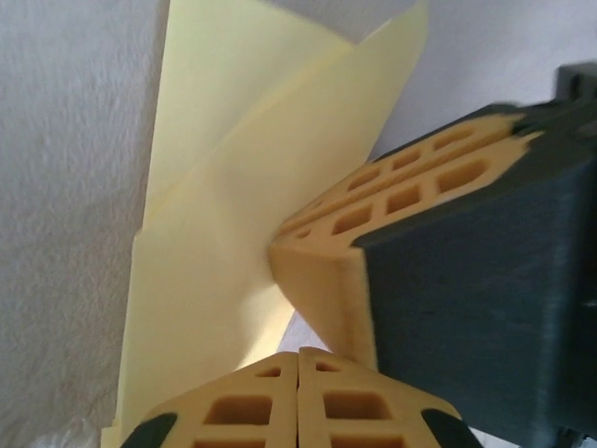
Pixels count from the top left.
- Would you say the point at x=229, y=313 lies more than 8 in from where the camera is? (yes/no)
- No.
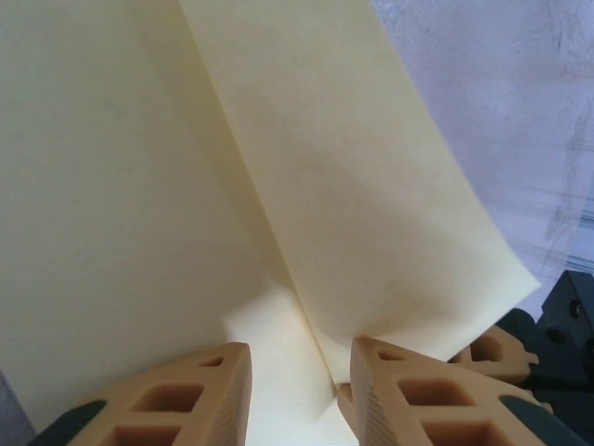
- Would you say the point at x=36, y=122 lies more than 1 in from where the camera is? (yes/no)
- Yes.
